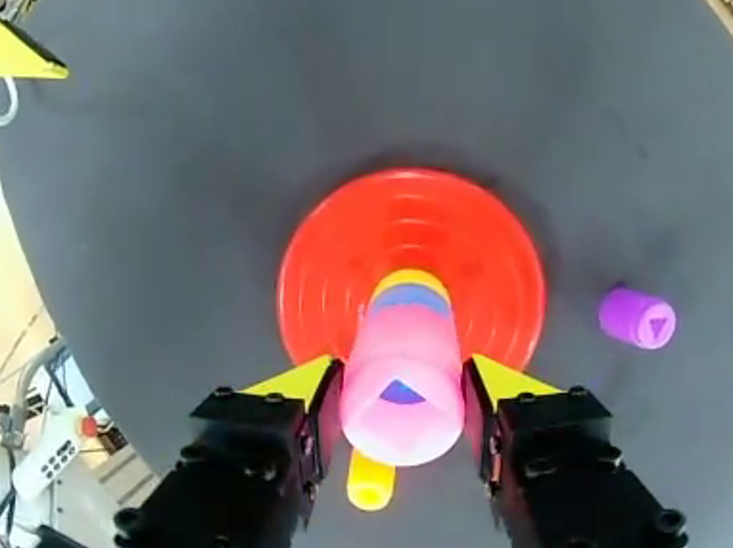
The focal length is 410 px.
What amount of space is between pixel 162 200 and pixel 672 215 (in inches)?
15.21

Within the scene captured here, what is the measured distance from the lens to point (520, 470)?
0.070m

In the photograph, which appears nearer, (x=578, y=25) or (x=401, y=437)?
(x=401, y=437)

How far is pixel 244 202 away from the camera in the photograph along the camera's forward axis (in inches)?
10.67

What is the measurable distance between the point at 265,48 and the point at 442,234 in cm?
18.6

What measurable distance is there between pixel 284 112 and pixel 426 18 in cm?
12.1

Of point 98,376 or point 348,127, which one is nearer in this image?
point 348,127

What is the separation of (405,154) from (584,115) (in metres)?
0.131

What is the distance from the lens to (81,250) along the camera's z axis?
294mm

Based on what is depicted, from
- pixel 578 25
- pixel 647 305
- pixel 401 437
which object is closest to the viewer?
pixel 401 437

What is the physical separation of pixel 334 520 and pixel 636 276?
304 mm

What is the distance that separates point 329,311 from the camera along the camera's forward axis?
248 mm

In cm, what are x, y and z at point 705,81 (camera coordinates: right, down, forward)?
(27.8, -15.1, 21.9)

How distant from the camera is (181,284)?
284 mm

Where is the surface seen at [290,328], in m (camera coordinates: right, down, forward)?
(-0.048, 0.035, 0.253)

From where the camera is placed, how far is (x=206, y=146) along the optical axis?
27.0 cm

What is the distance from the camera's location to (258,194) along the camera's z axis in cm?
26.9

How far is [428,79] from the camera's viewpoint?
0.248m

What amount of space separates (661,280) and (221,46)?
379 millimetres

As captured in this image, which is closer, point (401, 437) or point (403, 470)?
point (401, 437)

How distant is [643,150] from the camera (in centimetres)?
23.5

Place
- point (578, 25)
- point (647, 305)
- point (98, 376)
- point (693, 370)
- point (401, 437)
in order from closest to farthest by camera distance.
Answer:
1. point (401, 437)
2. point (647, 305)
3. point (578, 25)
4. point (693, 370)
5. point (98, 376)

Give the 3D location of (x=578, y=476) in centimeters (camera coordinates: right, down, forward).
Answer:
(3.9, 4.2, 6.5)
